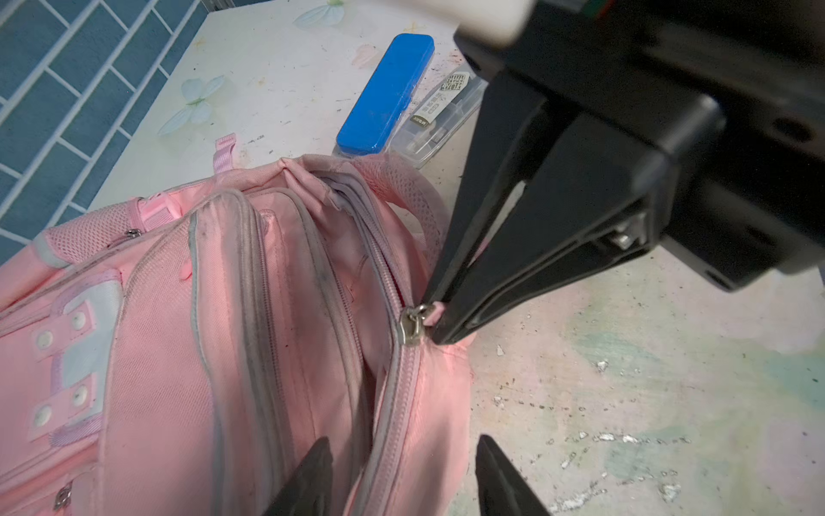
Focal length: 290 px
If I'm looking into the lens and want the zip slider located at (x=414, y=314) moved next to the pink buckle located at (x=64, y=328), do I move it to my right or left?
Right

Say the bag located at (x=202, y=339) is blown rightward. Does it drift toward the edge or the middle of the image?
The middle

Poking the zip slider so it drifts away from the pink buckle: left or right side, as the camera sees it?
Left

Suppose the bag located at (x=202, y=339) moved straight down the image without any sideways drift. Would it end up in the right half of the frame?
No

